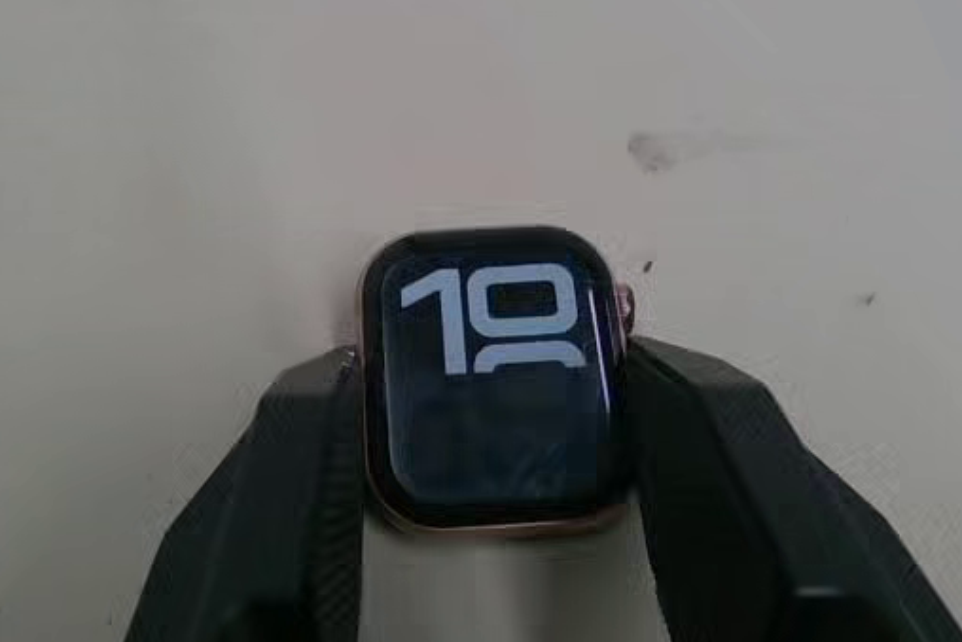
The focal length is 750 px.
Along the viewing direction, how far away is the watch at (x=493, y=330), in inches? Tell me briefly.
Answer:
In this image, the depth of the watch at (x=493, y=330) is roughly 3.8 in.
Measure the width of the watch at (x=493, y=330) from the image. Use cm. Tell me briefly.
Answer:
A gripper closing on the watch at (x=493, y=330) needs an opening of about 3.3 cm.
